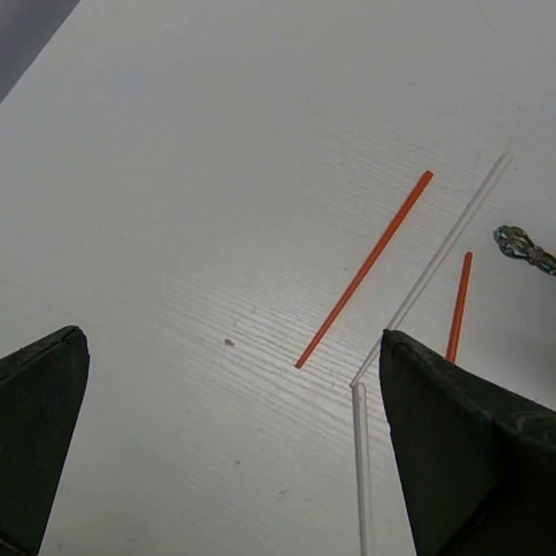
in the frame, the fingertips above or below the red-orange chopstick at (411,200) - Below.
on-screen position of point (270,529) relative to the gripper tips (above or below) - Below.
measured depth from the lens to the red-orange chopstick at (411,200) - 40.7 cm.
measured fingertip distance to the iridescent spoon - 33.0 cm.
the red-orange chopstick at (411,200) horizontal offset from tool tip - Right: 12.8 cm.
